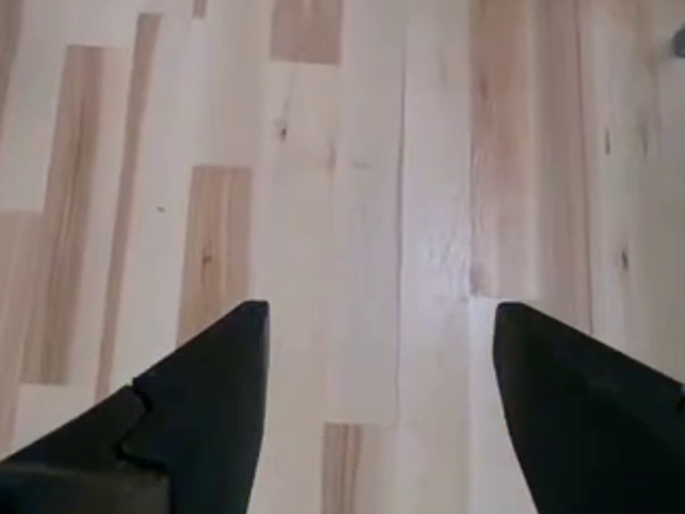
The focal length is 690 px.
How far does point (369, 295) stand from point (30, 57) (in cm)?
26.3

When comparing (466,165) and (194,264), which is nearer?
(194,264)

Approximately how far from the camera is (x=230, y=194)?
0.422 m

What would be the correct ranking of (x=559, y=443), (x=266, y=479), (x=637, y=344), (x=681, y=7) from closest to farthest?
1. (x=559, y=443)
2. (x=266, y=479)
3. (x=637, y=344)
4. (x=681, y=7)

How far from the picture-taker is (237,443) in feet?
0.273

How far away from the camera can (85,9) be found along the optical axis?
0.428m

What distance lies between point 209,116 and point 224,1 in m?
0.082

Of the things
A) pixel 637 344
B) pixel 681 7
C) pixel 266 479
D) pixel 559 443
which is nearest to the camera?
pixel 559 443

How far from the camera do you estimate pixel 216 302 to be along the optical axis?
0.412 m

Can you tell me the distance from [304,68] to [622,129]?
0.217 metres

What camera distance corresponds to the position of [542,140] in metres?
0.452

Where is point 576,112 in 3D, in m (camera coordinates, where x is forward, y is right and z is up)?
(0.457, 0.157, 0.098)

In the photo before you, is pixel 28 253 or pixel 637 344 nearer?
pixel 28 253

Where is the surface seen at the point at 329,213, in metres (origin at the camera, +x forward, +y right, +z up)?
(0.428, -0.008, 0.028)

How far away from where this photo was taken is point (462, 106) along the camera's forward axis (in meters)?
0.449

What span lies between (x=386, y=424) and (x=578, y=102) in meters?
0.247

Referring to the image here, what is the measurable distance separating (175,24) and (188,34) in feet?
0.037

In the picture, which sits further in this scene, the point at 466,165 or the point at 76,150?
the point at 466,165

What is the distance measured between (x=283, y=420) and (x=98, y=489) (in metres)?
0.371

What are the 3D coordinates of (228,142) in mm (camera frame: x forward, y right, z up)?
(427, -72, 73)

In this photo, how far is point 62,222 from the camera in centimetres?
40.8

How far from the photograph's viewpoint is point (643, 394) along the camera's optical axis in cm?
7.4

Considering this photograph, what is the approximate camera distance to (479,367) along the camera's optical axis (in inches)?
16.74
